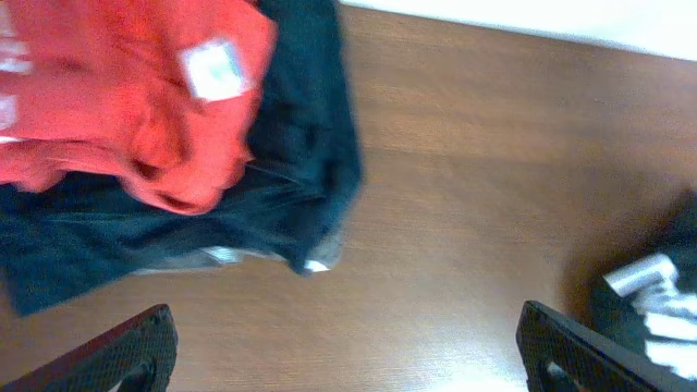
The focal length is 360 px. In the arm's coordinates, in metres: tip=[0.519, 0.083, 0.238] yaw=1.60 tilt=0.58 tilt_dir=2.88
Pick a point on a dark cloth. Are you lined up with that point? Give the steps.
Dark cloth: pixel (81, 234)
Going straight down, the gripper lands at: (305, 264)
Error right in the picture: about -0.161 m
Error up in the picture: about 0.020 m
Picture right, in the arm's axes = (cos(yaw), sin(yaw)) = (cos(1.60), sin(1.60)) = (-0.029, 1.000)
Picture up, in the arm's axes = (-sin(yaw), cos(yaw)) = (-1.000, -0.029)
Move = error right * picture right + error up * picture up = -0.161 * (-0.029, 1.000) + 0.020 * (-1.000, -0.029) = (-0.015, -0.162) m
Target = tip + move = (0.519, 0.083) + (-0.015, -0.162) = (0.504, -0.079) m
Distance to move = sqrt((-0.015)^2 + (-0.162)^2) = 0.163 m
Lined up (within 0.02 m)? 0.163 >= 0.02, so no
